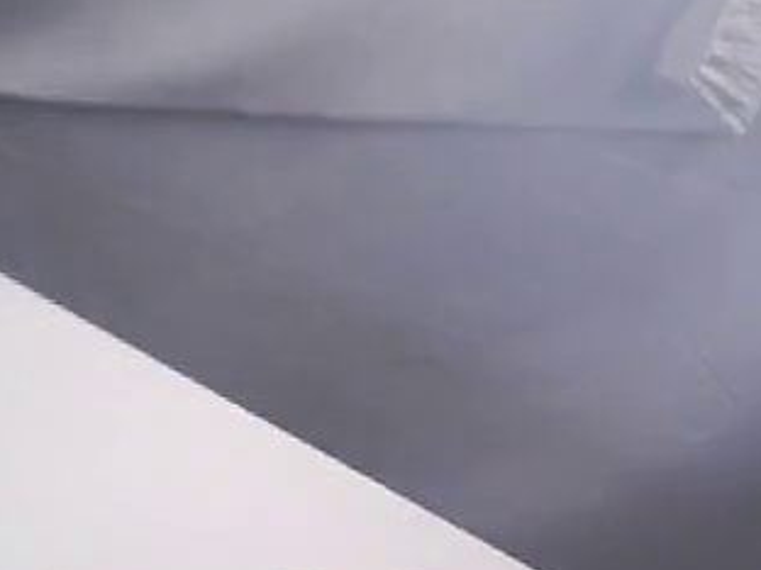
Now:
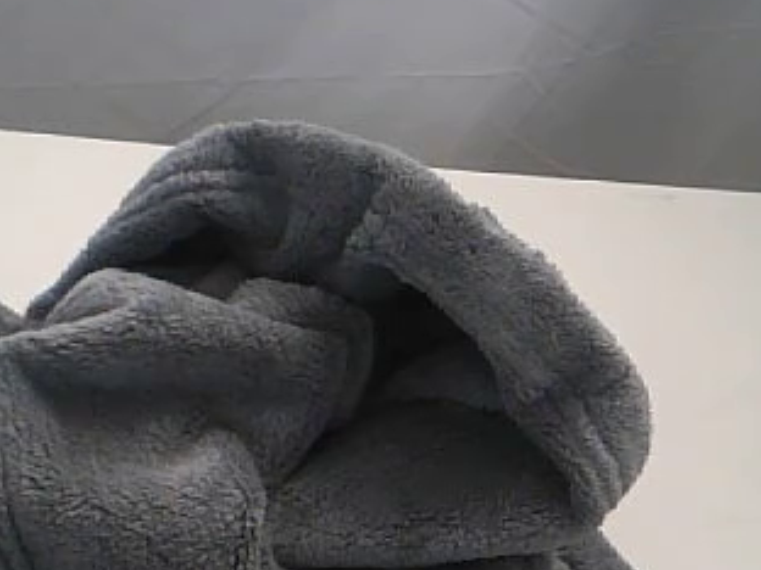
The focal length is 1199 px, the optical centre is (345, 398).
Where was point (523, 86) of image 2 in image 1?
[711, 455]
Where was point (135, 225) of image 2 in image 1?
out of view
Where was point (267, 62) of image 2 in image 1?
[504, 346]
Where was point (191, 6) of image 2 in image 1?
[461, 281]
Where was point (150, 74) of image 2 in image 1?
[406, 315]
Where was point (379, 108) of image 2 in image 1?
[582, 419]
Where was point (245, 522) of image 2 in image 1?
out of view
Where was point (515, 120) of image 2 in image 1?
[694, 478]
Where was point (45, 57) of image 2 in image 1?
[330, 269]
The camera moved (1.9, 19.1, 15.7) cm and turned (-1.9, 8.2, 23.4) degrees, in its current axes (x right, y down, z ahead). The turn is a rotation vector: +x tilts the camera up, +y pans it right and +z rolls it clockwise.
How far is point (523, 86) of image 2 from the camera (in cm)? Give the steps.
Same point in image 1: (711, 455)
Lens distortion: small
With the camera's turn undone = (711, 455) rotated by (1.9, -8.2, -23.4) degrees = (520, 304)
Disparity in y = 304 - 86 = 218 px
Pixels from centre = 304 - 398 = -94 px
Depth = (focal length * move down - pixels from centre * move ahead) / disparity = (1199 * 19.1 - (-94) * 15.7) / 218 = (22900.9 - (-1475.8)) / 218 = 24376.7 / 218 = 111.8 cm
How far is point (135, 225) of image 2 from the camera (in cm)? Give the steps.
Same point in image 1: out of view, so can't triangulate
Depth: about 37.6 cm
